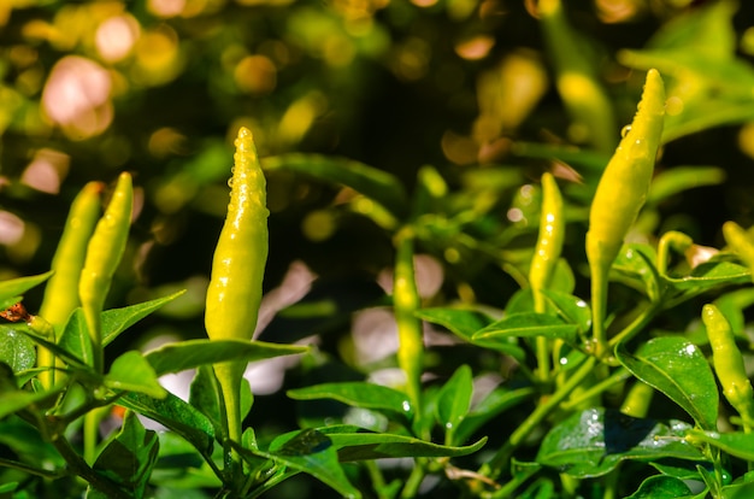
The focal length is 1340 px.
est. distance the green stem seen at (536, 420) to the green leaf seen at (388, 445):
5.7 cm
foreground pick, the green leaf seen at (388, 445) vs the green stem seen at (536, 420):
the green leaf
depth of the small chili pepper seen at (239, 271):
27.1 cm
